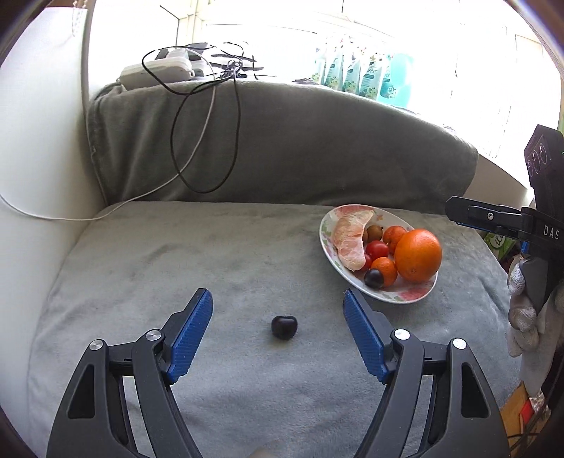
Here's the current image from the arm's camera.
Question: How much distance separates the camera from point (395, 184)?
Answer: 15.1 inches.

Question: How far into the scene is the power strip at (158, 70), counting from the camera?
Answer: 8.7 inches.

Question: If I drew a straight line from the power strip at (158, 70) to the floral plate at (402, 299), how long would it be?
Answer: 17.6 inches.

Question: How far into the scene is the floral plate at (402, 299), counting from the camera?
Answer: 7.8 inches.

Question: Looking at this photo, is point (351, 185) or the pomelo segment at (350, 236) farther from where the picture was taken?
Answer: Point (351, 185).

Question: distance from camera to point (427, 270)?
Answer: 7.8 inches.

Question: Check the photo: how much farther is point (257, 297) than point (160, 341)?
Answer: 6.2 inches.

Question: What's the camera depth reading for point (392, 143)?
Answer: 12.8 inches.

